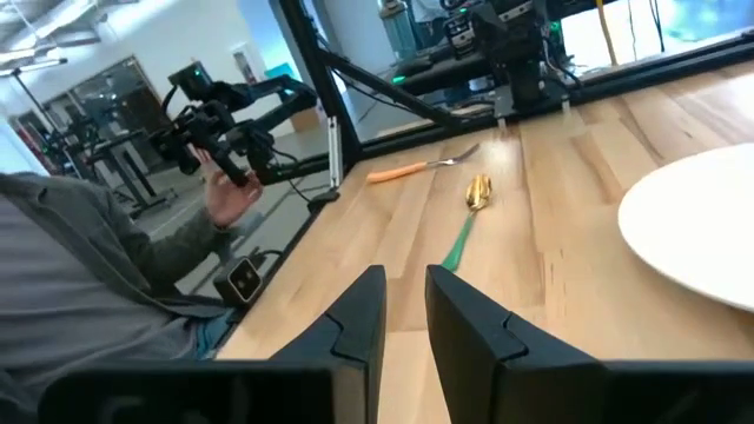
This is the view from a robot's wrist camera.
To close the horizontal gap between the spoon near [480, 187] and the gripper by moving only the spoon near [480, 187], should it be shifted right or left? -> left
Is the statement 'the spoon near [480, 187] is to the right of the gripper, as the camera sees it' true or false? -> true
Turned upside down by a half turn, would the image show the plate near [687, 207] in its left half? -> yes
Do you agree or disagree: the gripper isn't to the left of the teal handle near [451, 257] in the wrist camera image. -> disagree
